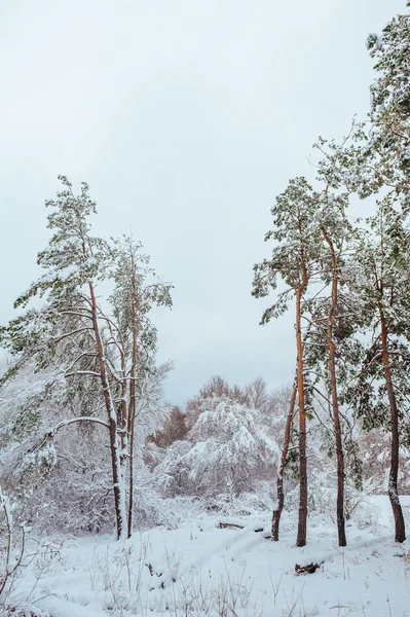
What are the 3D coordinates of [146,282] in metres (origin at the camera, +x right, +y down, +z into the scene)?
(-2.41, -1.08, 14.41)

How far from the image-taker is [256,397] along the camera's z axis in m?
30.2

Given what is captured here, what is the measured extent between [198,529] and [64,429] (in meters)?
7.26

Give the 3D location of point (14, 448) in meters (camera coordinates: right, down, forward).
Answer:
(-6.79, 5.01, 12.52)

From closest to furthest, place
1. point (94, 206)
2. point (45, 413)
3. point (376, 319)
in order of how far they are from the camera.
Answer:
point (376, 319) → point (94, 206) → point (45, 413)

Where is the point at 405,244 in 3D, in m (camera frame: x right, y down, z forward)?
(4.02, -1.29, 7.03)

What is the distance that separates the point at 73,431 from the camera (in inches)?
605

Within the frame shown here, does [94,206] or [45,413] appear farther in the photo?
[45,413]

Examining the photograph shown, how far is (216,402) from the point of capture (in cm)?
2497

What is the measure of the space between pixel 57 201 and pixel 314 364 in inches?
415

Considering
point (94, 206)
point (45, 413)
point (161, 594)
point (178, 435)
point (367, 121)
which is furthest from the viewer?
point (178, 435)

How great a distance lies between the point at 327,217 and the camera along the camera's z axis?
31.8 ft

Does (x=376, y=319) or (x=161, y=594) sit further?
(x=376, y=319)

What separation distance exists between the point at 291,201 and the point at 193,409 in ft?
74.9

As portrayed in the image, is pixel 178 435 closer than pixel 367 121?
No

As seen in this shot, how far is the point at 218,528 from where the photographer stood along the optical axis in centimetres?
1148

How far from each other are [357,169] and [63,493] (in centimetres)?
1564

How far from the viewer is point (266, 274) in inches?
444

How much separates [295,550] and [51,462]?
702 cm

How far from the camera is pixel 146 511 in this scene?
14469mm

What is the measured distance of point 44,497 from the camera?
1385cm

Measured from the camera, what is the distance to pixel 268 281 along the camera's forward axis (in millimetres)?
11383

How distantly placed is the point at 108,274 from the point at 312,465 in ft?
61.7
